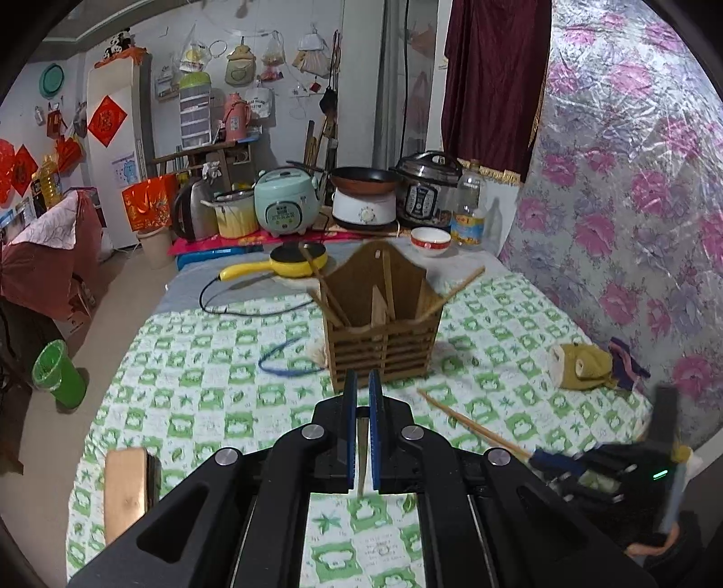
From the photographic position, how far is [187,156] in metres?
1.489

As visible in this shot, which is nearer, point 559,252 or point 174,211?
point 559,252

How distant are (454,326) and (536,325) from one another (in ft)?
0.645

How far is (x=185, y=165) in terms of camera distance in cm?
159.2

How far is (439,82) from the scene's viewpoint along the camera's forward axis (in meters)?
0.941

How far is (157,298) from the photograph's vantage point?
1.293 metres

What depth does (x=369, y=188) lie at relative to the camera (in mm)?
809

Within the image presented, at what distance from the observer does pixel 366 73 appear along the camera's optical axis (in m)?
1.574

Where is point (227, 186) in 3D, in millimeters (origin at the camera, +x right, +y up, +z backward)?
(-944, 853, -1643)

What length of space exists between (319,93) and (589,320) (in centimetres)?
234.0

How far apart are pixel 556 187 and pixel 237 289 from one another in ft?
2.805

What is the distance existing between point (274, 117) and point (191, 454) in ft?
7.768

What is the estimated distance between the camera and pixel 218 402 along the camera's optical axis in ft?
1.135

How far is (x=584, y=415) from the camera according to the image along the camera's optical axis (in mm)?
315

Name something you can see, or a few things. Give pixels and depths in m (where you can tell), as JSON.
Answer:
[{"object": "slatted wooden holder", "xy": [382, 348], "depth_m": 0.352}, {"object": "thin wooden chopstick", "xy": [361, 452]}, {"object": "desk", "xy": [217, 388], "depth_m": 0.366}]

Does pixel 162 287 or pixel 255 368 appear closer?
pixel 255 368

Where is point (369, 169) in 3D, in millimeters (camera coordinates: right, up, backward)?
(25, 525, -960)

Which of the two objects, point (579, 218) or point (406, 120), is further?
point (406, 120)
